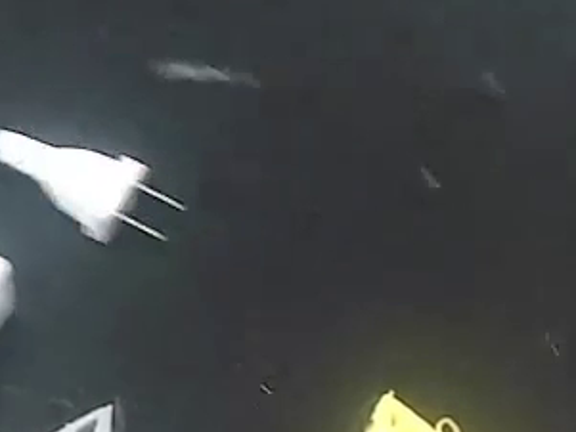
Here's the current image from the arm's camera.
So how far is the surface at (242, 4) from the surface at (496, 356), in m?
0.156 m.

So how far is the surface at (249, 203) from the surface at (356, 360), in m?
0.058 m.

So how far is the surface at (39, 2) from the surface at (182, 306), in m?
0.130 m.

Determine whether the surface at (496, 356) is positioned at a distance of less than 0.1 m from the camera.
No.

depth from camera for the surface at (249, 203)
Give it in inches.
10.1 in.

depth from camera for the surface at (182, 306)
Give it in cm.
22.9 cm.

